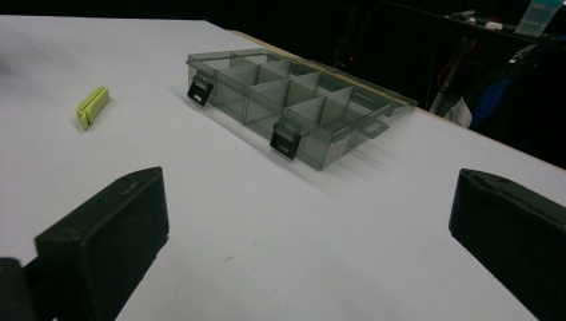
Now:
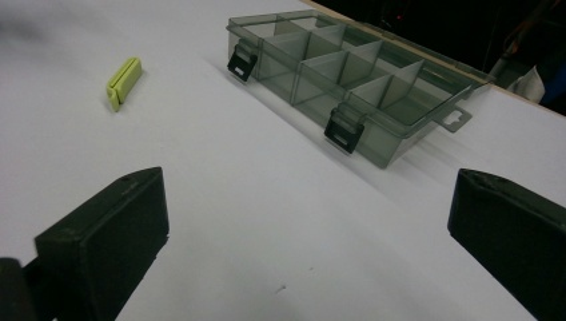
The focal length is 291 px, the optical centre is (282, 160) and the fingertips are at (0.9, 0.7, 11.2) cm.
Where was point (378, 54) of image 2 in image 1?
[318, 83]
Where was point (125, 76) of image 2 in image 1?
[94, 101]
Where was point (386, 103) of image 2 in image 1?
[325, 121]
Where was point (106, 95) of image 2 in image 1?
[76, 117]
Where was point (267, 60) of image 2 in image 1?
[222, 88]
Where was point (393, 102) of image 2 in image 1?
[331, 121]
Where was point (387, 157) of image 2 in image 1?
[322, 160]
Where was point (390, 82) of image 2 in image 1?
[324, 102]
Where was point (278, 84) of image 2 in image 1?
[232, 108]
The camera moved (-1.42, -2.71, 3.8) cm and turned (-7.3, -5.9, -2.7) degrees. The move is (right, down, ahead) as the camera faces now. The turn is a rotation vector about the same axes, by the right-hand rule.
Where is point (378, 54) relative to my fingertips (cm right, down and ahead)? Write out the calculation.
Match in image 1: (318, 83)
Lens distortion: small
Corrected for the turn = (318, 83) rotated by (7.3, 5.9, 2.7) degrees = (356, 42)
Parallax in x = 356 - 378 = -22 px
Pixels from centre = 356 - 282 = 74 px
Depth = (focal length · move right - pixels from centre · move ahead) / parallax = (291 · (-1.42) - 74 · 3.8) / (-22) = (-413.22 - 281.2) / (-22) = -694.42 / (-22) = 31.6 cm
Right of the camera = (x - centre x) · depth / focal length = (378 - 282) · 31.6 / 291 = 10.4 cm
Down from the camera = (y - centre y) · depth / focal length = (54 - 160) · 31.6 / 291 = -11.5 cm
Offset = (right, down, depth) - fingertips = (10.4, -11.5, 31.6) - (0.9, 0.7, 11.2) = (9.5, -12.2, 20.4) cm
Between the fingers? no
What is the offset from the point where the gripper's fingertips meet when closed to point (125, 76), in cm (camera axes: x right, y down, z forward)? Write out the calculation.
Match in image 1: (94, 101)
Lens distortion: small
Corrected for the turn = (94, 101) rotated by (7.3, 5.9, 2.7) degrees = (132, 58)
Parallax in y = 58 - 76 = -18 px
Pixels from centre = 58 - 160 = -102 px
Depth = (focal length · move down - pixels from centre · move ahead) / parallax = (291 · (-2.71) - (-102) · 3.8) / (-18) = (-788.61 - (-387.6)) / (-18) = -401.01 / (-18) = 22.3 cm
Right of the camera = (x - centre x) · depth / focal length = (125 - 282) · 22.3 / 291 = -12.0 cm
Down from the camera = (y - centre y) · depth / focal length = (76 - 160) · 22.3 / 291 = -6.4 cm
Offset = (right, down, depth) - fingertips = (-12.0, -6.4, 22.3) - (0.9, 0.7, 11.2) = (-12.9, -7.1, 11.1) cm
Between the fingers? no
